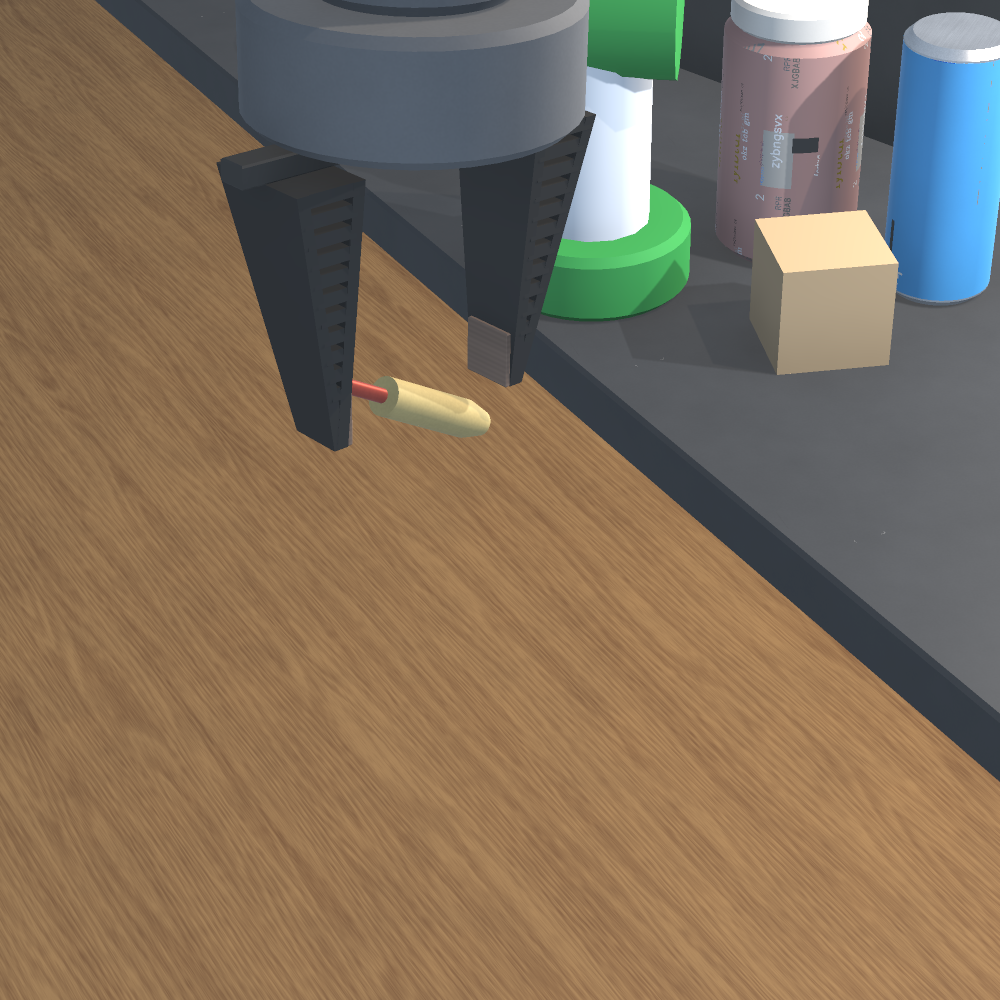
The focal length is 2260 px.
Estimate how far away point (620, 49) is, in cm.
103.1
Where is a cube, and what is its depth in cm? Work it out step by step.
Pixel: (822, 292)
Opposite edges: (817, 214), (830, 369)
Span in pixels = √((830 − 817)² + (369 − 214)²) = 156 px
True span ≈ 7.5 cm
Distance = focal length × true span ÷ span in pixels = 2260 × 7.5 ÷ 156 = 108.7 cm
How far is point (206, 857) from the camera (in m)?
1.688
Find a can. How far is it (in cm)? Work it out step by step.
Pixel: (946, 159)
Opposite edges: (934, 304), (961, 13)
Span in pixels = √((961 − 934)² + (304 − 13)²) = 292 px
True span ≈ 13.9 cm
Distance = focal length × true span ÷ span in pixels = 2260 × 13.9 ÷ 292 = 107.6 cm
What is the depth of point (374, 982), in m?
1.581
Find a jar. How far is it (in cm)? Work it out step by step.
Pixel: (790, 112)
Opposite edges: (720, 127), (862, 133)
Span in pixels = √((862 − 720)² + (133 − 127)²) = 142 px
True span ≈ 7.0 cm
Distance = focal length × true span ÷ span in pixels = 2260 × 7.0 ÷ 142 = 111.4 cm
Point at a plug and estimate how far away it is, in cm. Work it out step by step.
Pixel: (423, 407)
Opposite edges: (414, 425), (425, 387)
Span in pixels = √((425 − 414)² + (425 − 387)²) = 40 px
True span ≈ 1.0 cm
Distance = focal length × true span ÷ span in pixels = 2260 × 1.0 ÷ 40 = 56.5 cm
